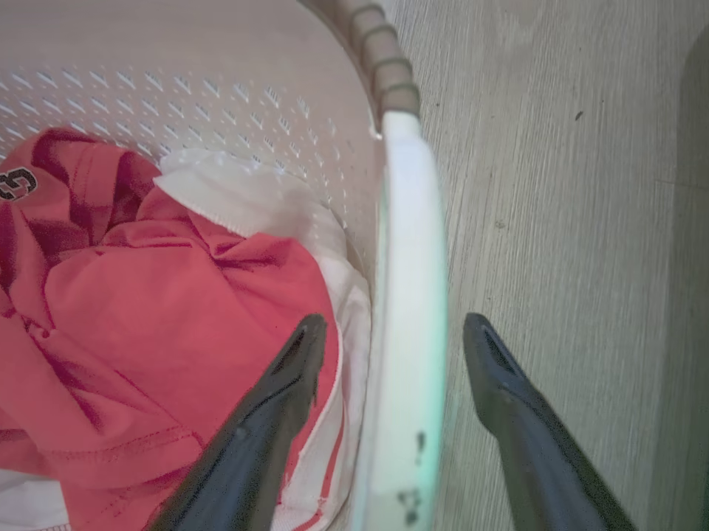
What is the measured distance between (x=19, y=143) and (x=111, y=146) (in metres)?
0.058

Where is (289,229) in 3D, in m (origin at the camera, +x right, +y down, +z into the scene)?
(-0.034, -0.019, 0.195)

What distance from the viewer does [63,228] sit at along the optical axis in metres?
0.200

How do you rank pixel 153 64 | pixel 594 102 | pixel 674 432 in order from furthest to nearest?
pixel 594 102
pixel 674 432
pixel 153 64

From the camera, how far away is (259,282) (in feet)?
0.607

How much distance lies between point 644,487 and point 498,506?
0.081 m

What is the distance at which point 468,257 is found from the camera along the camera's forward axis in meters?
0.229

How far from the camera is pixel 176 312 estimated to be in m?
0.181

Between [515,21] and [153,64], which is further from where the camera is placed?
[515,21]

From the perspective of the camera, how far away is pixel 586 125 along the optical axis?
231 millimetres

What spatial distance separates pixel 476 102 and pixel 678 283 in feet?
0.570

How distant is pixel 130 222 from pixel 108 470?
119 millimetres

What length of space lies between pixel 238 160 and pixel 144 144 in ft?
0.170

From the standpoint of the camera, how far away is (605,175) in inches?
8.75

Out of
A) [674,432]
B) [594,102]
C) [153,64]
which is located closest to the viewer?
[153,64]

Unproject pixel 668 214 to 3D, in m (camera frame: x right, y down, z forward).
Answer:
(0.198, -0.032, 0.210)

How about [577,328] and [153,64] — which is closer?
[153,64]

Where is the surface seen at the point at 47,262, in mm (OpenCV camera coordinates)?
(-156, -2, 199)

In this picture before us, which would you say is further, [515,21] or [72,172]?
[515,21]

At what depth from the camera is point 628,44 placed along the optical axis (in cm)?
23.7

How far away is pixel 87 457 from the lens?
15.6cm

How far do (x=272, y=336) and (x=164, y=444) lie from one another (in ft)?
0.209

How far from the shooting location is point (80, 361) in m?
0.174
